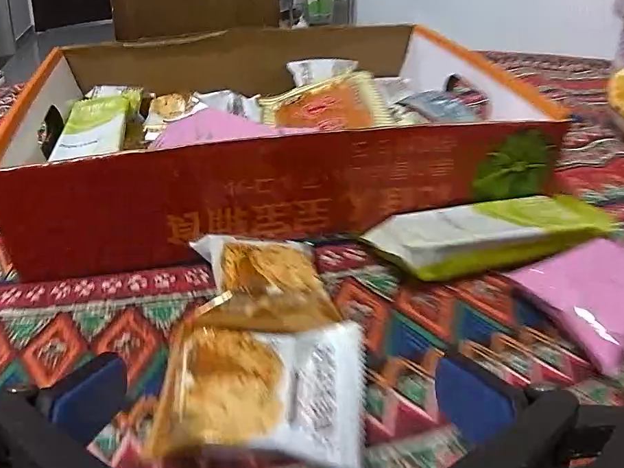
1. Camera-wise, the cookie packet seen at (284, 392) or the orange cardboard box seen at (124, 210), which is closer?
the cookie packet
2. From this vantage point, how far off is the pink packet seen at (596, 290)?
roughly 22.0 cm
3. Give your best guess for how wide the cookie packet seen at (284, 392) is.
roughly 7.7 cm
